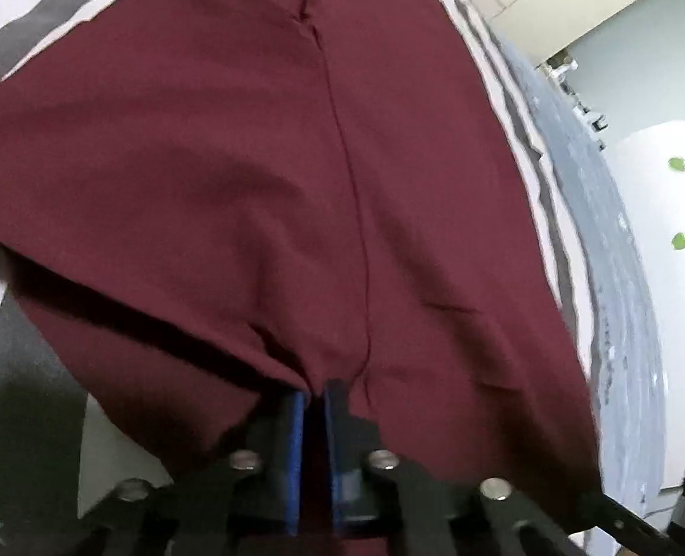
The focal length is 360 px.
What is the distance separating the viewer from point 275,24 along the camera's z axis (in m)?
0.182

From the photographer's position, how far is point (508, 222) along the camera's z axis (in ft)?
0.842

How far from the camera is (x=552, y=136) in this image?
56.7cm

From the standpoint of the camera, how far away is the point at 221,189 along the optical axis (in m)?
0.128

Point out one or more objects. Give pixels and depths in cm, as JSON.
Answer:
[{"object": "maroon garment", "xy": [215, 189], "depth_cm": 12.7}]

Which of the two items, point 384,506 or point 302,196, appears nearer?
point 384,506

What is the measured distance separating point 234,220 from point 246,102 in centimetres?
6.5

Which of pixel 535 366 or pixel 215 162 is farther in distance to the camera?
pixel 535 366

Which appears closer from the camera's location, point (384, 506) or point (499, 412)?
point (384, 506)

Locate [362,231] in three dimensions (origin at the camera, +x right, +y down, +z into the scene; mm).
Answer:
(9, -21, 166)

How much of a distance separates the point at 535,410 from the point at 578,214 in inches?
17.69

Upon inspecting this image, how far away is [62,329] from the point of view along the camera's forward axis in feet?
0.294

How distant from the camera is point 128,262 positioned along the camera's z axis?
10.2cm

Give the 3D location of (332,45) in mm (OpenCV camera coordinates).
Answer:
(-4, -156, 207)

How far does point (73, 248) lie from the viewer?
91 millimetres

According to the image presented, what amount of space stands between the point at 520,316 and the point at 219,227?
181mm

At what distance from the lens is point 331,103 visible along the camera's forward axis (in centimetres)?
18.4

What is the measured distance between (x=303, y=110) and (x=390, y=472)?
0.165m
